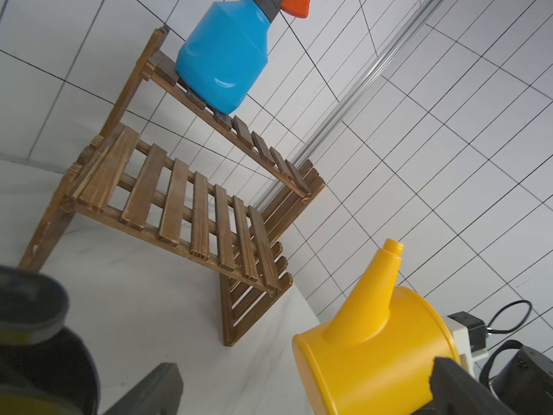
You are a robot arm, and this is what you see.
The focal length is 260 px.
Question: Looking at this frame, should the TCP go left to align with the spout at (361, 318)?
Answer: Nope

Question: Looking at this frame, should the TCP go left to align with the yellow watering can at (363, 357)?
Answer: Nope

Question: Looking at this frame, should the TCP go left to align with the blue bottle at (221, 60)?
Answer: Yep

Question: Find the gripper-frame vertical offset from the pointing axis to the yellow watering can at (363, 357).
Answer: 2.7 inches down

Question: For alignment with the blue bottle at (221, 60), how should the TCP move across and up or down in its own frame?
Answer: 3.4 inches left and 4.4 inches up

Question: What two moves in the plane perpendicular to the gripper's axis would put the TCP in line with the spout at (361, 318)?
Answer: 1.9 inches right and 2.0 inches down

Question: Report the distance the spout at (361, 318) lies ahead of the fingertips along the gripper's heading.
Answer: 2.9 inches

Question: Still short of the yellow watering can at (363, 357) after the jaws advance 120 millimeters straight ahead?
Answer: Nope

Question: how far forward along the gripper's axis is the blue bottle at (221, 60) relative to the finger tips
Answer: 12.1 inches

